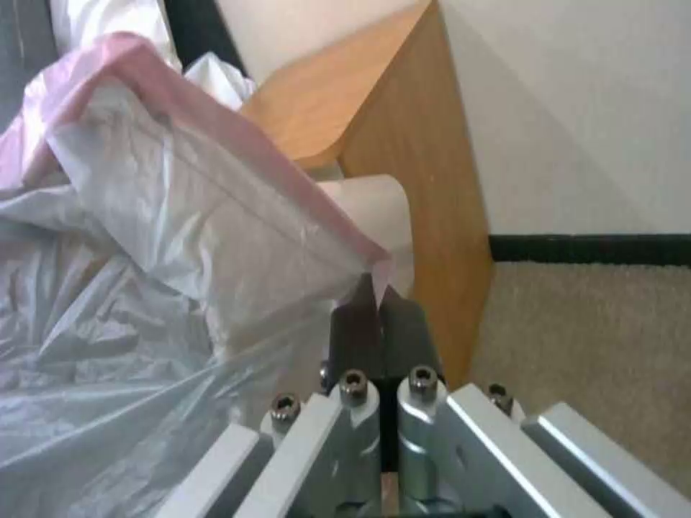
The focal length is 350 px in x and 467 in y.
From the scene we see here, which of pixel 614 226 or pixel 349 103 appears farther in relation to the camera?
pixel 614 226

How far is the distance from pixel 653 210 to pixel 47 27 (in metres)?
1.13

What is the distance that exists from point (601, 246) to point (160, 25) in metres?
0.95

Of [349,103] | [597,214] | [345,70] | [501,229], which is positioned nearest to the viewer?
[349,103]

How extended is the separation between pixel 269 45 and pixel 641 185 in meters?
0.75

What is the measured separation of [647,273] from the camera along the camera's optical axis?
62.1 centimetres

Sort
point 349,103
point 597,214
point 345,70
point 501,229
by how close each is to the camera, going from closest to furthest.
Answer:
point 349,103
point 345,70
point 597,214
point 501,229

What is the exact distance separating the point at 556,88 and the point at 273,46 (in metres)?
0.57

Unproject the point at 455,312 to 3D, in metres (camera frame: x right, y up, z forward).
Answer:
(0.200, -0.072, 0.640)

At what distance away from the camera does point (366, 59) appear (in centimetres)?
53.8

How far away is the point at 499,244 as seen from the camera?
77.7cm

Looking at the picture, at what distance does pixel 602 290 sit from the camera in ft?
2.10

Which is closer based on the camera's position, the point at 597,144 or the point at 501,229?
the point at 597,144

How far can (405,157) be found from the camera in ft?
1.68

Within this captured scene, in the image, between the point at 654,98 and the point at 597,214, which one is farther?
the point at 597,214

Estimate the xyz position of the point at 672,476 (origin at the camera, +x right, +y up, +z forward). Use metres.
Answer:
(0.434, -0.216, 0.460)

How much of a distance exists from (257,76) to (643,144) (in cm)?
78.6

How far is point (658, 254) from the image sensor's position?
612mm

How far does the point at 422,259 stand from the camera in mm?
547

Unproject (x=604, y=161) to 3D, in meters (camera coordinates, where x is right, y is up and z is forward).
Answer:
(0.443, 0.127, 0.592)

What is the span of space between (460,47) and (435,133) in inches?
4.69

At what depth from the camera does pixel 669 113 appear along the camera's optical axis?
51.3 centimetres

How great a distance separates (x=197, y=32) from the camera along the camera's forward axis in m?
0.80
